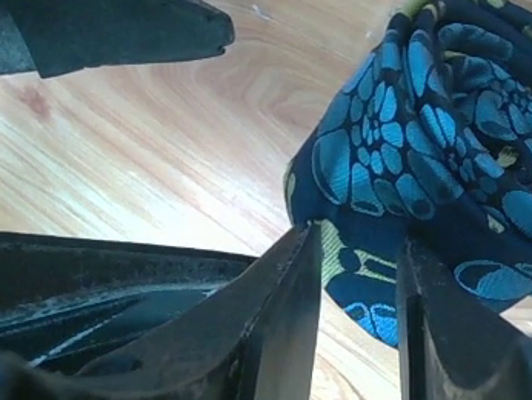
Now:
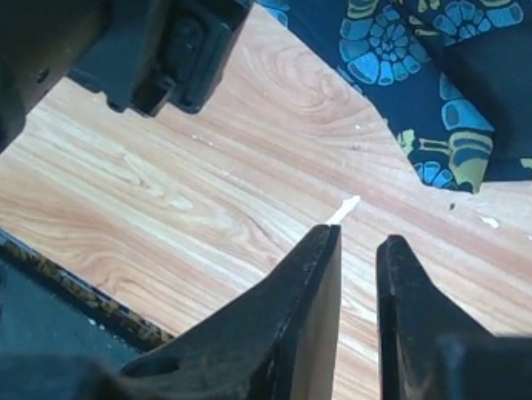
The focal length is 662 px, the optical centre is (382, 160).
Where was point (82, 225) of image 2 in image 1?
hidden
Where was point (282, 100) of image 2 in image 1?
hidden
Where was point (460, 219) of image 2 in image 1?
out of view
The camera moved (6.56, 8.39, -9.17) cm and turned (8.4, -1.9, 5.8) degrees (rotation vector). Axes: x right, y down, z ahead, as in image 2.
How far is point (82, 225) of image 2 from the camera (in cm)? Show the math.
In image 1: hidden, so can't triangulate
Depth ≈ 37.6 cm
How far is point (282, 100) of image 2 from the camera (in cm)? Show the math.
In image 1: hidden, so can't triangulate
Depth ≈ 28.8 cm
